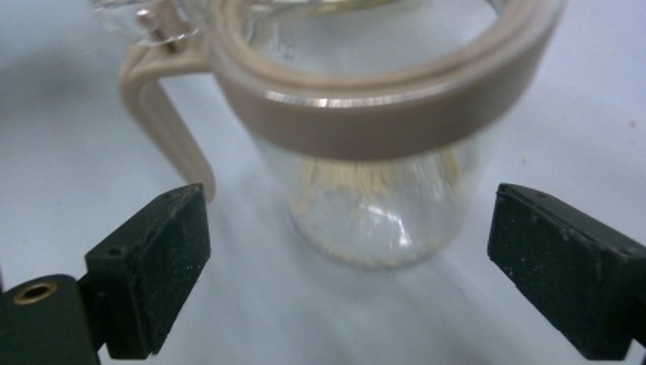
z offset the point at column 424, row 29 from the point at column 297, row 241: 57 mm
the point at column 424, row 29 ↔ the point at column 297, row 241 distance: 150 mm
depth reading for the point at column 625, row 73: 158 mm
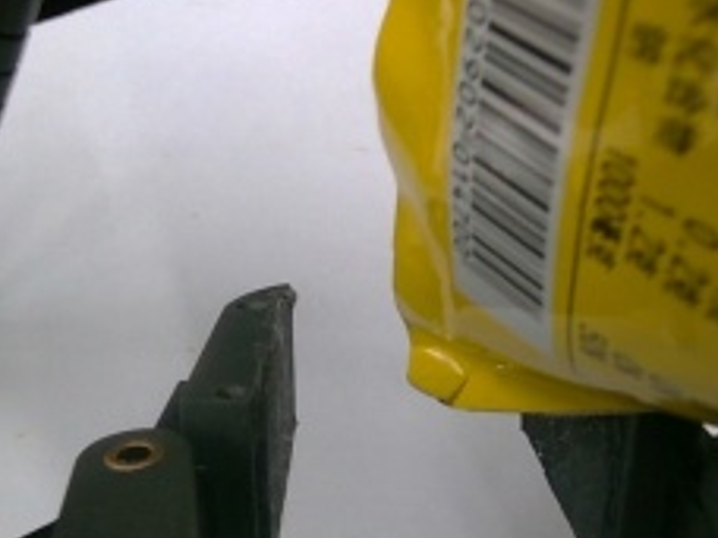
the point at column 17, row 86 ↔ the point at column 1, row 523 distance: 222 mm
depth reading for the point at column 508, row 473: 178 mm
